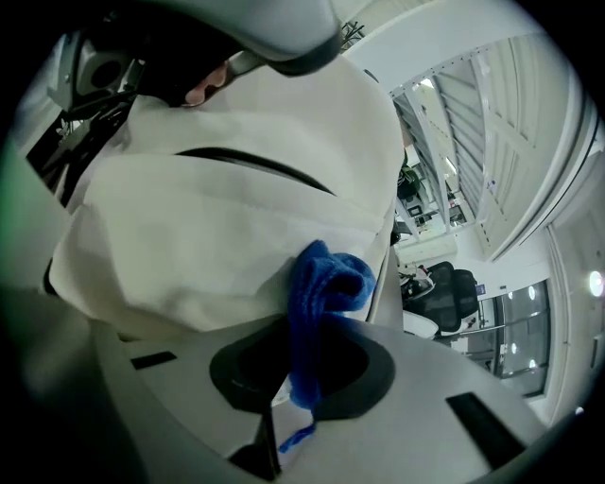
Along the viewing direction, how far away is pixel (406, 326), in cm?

I'd estimate 57.2 centimetres.

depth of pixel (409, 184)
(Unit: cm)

About 104.1 centimetres from the camera.

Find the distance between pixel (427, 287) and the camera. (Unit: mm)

It's 759 millimetres away.

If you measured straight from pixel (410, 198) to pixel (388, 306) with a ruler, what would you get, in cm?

I get 136.6 centimetres.

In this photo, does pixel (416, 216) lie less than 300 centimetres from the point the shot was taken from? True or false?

True

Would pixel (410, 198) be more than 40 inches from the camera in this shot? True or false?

True

